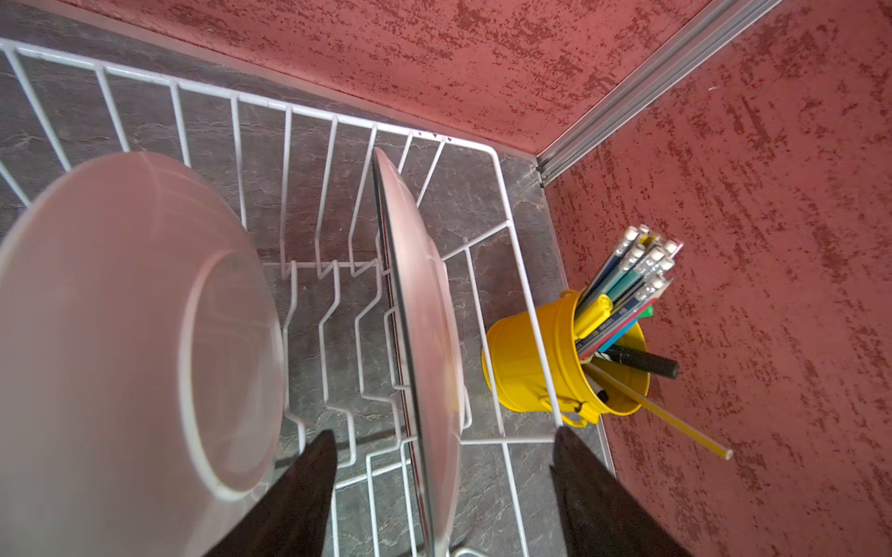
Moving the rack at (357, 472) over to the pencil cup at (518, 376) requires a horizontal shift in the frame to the right.
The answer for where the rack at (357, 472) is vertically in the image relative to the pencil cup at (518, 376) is down.
